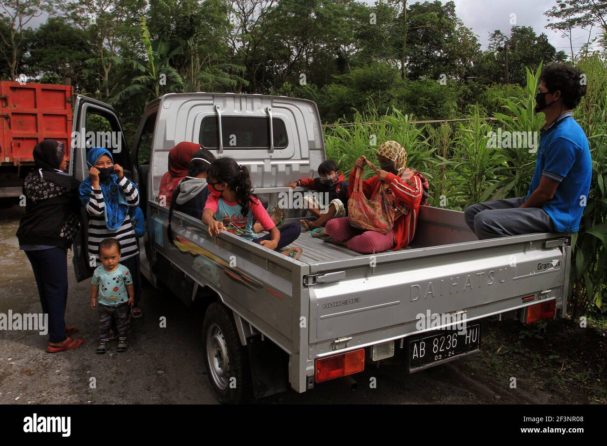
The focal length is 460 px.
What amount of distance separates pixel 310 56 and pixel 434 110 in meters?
11.7

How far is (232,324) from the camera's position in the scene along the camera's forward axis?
2729 millimetres

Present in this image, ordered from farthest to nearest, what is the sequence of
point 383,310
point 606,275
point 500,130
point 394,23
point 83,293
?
point 394,23 > point 83,293 > point 500,130 > point 606,275 > point 383,310

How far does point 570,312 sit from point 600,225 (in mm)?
957

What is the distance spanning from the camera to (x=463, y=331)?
268 cm

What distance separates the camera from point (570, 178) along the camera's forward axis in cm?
293

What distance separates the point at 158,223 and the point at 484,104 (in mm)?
14288

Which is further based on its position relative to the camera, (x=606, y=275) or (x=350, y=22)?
(x=350, y=22)

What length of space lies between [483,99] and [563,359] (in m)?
15.0

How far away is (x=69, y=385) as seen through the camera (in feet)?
10.6

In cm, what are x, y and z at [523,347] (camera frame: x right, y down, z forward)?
(182, 103, 380)

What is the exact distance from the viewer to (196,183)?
370 centimetres

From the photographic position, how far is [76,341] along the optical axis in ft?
12.7

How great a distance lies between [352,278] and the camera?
2.20 m

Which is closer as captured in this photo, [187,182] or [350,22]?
[187,182]

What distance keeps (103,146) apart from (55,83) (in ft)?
52.2

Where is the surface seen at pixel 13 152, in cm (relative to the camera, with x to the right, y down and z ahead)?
(-562, -137, 888)

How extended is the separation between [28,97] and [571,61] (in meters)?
9.38

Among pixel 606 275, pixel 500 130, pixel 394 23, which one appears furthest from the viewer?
pixel 394 23

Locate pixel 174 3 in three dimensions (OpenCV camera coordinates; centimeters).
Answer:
(-394, -672, 1405)

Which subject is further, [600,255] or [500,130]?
[500,130]

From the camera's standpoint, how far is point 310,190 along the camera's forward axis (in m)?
5.07

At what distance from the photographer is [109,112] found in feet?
15.5
